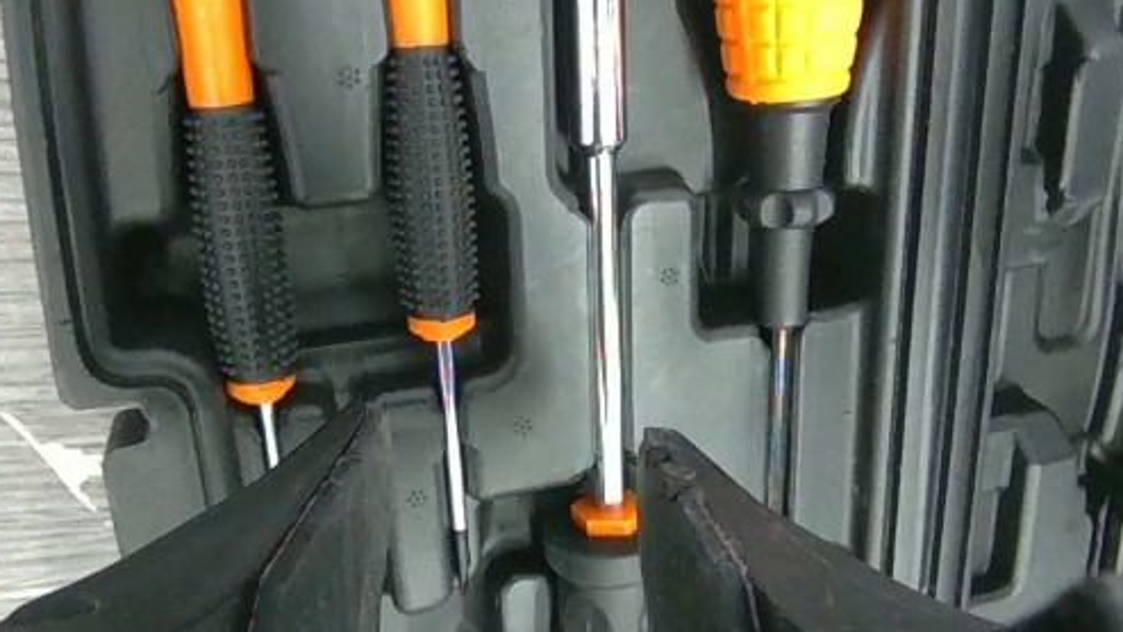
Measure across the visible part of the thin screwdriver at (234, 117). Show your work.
Actual size ~ 1.1 cm
Edges: (184, 124), (263, 114)
Apparent size = sqrt((263 - 184)**2 + (124 - 114)**2) = 80 px
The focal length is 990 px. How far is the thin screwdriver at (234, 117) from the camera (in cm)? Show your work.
Depth = focal length * actual size / apparent size = 990 * 1.1 / 80 = 13.6 cm
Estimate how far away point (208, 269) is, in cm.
14.9
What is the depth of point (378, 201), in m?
0.168
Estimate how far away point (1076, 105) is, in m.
0.188
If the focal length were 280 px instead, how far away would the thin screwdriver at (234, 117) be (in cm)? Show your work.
Depth = focal length * actual size / apparent size = 280 * 1.1 / 80 = 3.9 cm
